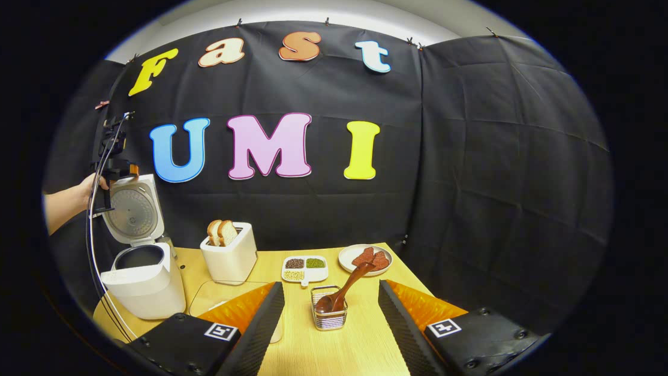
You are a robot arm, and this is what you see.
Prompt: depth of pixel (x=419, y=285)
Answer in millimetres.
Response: 501

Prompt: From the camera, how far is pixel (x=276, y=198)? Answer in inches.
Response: 31.7

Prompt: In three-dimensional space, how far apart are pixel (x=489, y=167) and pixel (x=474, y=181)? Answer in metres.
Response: 0.114

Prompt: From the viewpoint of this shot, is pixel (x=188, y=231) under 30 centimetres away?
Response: No

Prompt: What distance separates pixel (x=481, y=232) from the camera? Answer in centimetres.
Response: 68.1

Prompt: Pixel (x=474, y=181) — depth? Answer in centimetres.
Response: 73.4

